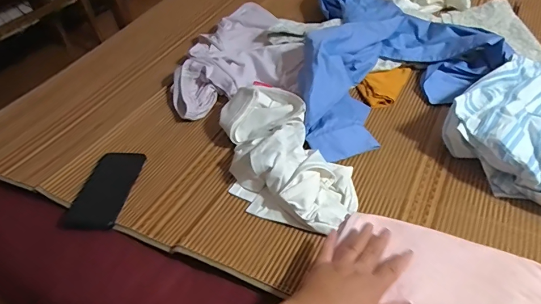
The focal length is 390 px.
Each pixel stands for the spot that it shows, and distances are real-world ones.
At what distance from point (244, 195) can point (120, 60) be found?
0.57 metres

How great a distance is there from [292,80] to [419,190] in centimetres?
34.1

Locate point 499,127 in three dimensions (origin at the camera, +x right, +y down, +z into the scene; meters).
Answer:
(0.330, -0.035, 0.560)

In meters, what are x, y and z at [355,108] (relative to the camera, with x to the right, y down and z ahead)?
(0.160, -0.082, 0.728)

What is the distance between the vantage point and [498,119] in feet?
1.89

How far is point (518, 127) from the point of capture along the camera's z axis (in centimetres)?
56.6

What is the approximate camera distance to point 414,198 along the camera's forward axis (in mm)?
584

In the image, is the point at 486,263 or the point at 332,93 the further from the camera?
the point at 332,93

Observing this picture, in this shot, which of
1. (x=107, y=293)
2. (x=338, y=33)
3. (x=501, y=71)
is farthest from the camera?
(x=338, y=33)

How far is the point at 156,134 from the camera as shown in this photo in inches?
29.81

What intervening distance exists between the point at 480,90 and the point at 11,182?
819 mm

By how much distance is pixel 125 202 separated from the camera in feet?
2.02

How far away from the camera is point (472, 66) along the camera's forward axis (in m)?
0.79

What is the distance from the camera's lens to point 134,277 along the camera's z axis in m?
0.54

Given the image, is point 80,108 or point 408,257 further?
point 80,108

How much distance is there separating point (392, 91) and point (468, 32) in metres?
0.21

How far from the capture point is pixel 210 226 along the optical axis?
1.890 feet

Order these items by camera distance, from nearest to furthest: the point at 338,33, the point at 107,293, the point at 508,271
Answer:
the point at 508,271 → the point at 107,293 → the point at 338,33

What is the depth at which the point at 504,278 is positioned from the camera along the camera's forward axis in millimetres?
462

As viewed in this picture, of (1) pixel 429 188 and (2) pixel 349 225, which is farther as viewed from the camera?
(1) pixel 429 188

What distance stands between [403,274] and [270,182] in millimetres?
223

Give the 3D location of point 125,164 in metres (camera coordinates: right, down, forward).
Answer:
(-0.255, 0.021, 0.681)

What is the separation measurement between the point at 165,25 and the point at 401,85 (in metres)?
0.64
